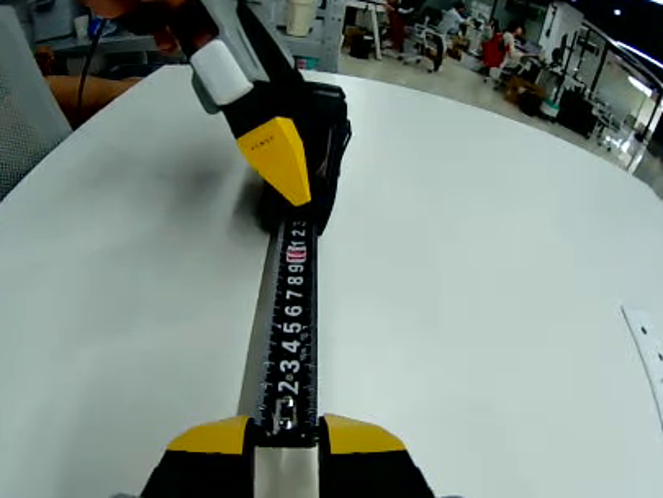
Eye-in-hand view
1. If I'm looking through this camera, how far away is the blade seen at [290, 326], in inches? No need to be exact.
6in
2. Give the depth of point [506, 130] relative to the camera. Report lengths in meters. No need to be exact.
0.51m
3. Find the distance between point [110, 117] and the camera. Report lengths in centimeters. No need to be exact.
33cm
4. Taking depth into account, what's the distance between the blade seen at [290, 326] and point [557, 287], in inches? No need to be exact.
9in
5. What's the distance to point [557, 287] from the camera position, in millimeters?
245mm
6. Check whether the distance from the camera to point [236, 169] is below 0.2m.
no
